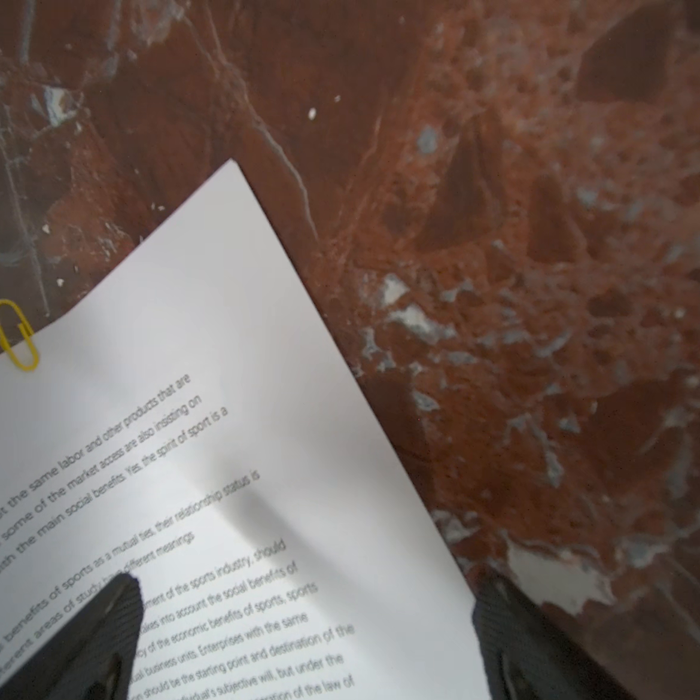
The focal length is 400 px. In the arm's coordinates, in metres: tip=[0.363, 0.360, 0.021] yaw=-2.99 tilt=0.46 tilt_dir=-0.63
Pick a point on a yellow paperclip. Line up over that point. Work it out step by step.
Yellow paperclip: at (26, 327)
Spot straight below the gripper: (326, 557)
Error right in the picture ≈ -0.102 m
Error up in the picture ≈ 0.055 m
Picture right, in the arm's axes = (cos(yaw), sin(yaw)) = (cos(-2.99), sin(-2.99)) = (-0.989, -0.151)
Picture up, in the arm's axes = (-sin(yaw), cos(yaw)) = (0.151, -0.989)
Move = error right × picture right + error up × picture up = -0.102 × (-0.989, -0.151) + 0.055 × (0.151, -0.989) = (0.109, -0.039) m
Target = tip + move = (0.363, 0.360) + (0.109, -0.039) = (0.472, 0.321) m
Length of the move = √(0.109² + (-0.039)²) = 0.116 m
Lined up already (within 0.02 m)? 0.116 ≥ 0.02, so no
